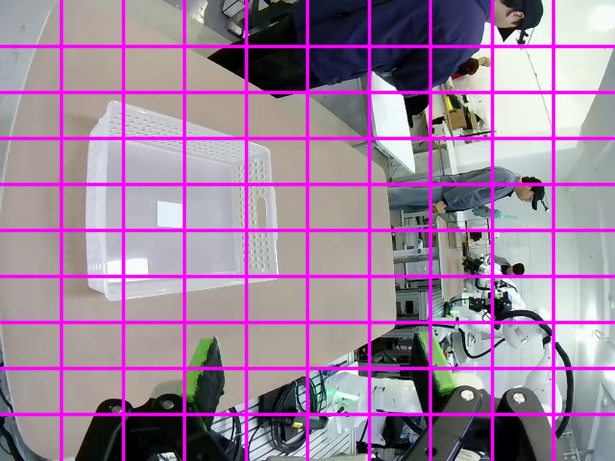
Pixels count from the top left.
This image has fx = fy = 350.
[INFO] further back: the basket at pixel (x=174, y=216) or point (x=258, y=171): point (x=258, y=171)
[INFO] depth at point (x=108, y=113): 0.314 meters
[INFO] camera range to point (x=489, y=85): 3.461 meters
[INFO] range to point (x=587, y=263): 2.785 meters
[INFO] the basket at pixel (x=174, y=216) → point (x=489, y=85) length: 4.180 meters
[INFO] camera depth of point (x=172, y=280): 0.436 meters
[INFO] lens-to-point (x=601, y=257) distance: 2.538 meters
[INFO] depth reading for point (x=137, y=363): 0.387 meters
